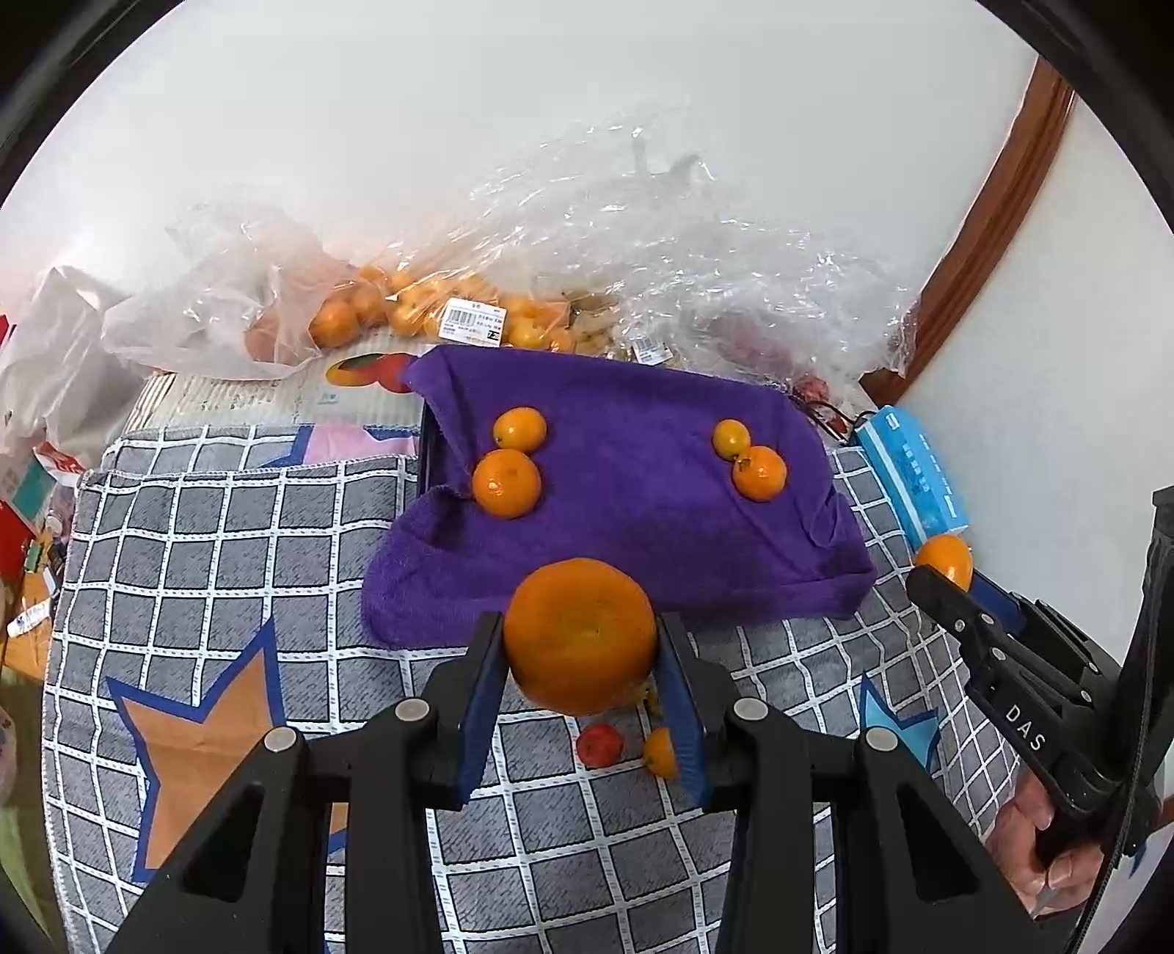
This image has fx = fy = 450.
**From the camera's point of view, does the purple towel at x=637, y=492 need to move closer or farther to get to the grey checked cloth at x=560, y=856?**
closer

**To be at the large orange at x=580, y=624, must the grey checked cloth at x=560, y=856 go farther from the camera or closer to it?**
closer

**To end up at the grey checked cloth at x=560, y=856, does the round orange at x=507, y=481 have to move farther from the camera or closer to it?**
closer

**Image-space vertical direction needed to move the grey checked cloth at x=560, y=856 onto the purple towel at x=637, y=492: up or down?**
up

